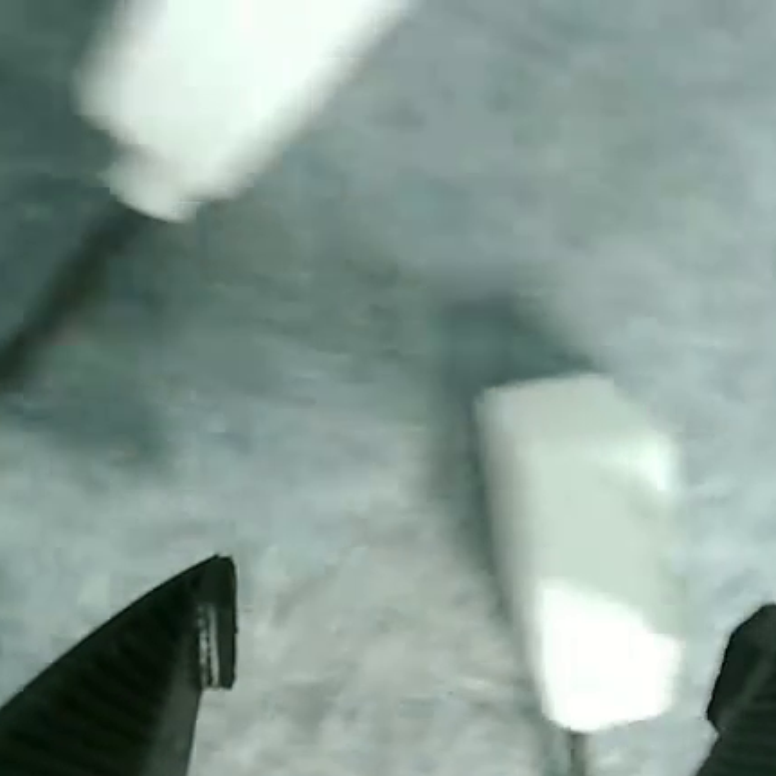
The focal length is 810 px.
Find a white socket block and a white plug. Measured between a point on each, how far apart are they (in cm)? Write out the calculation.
White socket block: at (584, 542), depth ≈ 11.6 cm
White plug: at (220, 81), depth ≈ 9.5 cm
Offset across the image ≈ 7.5 cm
Depth offset = 11.6 - 9.5 = 2.1 cm
Distance = sqrt(offset across the image^2 + depth offset^2) = sqrt(7.5^2 + 2.1^2) = 7.8 cm
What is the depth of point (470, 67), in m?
0.113
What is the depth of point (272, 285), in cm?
12.4
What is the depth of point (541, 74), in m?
0.114
